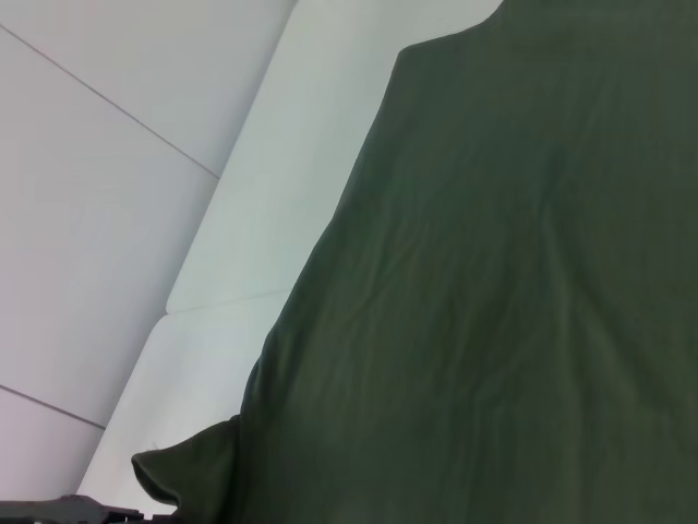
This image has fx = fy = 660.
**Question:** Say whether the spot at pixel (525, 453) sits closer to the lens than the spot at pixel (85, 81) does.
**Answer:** yes

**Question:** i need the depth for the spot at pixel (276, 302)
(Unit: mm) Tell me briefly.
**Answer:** Estimated at 666 mm.

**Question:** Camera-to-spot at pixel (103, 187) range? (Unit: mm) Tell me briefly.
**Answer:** It's about 878 mm away.

